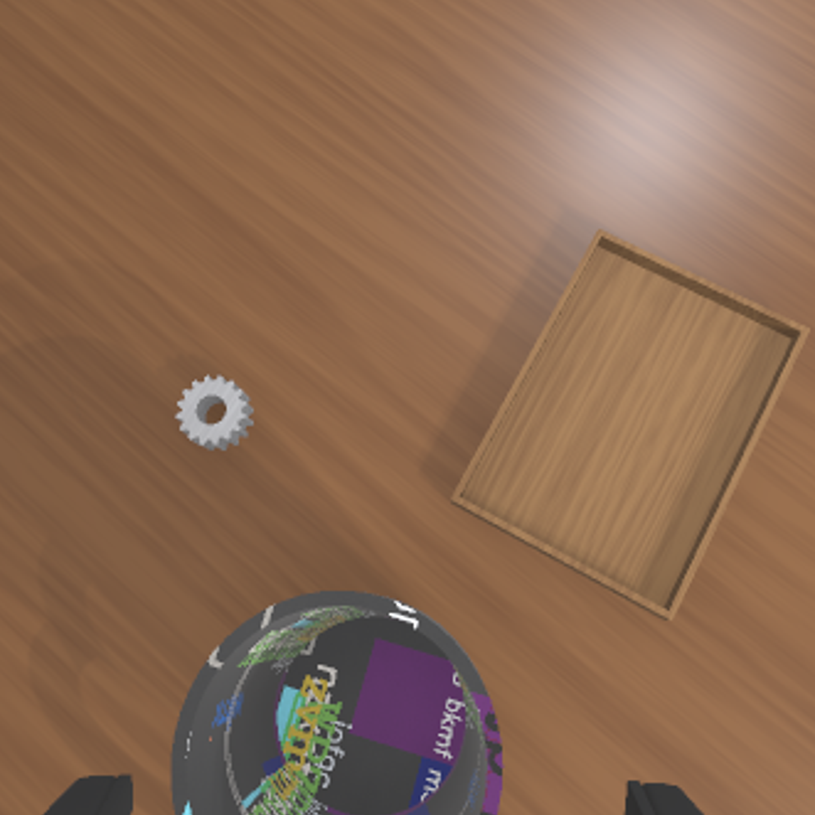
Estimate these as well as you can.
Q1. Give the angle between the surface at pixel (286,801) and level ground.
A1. Approx. 86°.

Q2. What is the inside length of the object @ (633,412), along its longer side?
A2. Approx. 4.3 in.

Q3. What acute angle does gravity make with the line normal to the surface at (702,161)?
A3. Approx. 0°.

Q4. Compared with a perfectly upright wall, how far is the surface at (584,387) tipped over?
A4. Approx. 90°.

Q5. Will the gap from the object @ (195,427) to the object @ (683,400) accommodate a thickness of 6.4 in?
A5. No.

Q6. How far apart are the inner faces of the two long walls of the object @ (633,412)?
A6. Approx. 3.1 in.

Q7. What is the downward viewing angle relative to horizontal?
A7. Approx. 76°.

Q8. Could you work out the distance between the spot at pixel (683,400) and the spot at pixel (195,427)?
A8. Approx. 6.8 in.

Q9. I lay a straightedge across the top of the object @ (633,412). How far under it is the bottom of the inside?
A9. Approx. 0.3 in.

